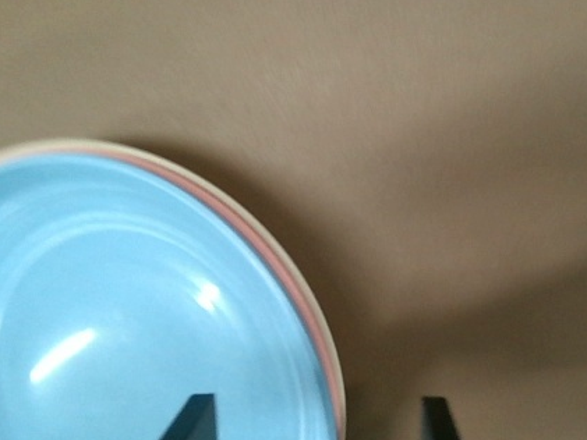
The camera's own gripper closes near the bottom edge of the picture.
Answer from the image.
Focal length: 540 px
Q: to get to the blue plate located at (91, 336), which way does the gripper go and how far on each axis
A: Approximately 98 mm left, 8 mm up and 59 mm forward.
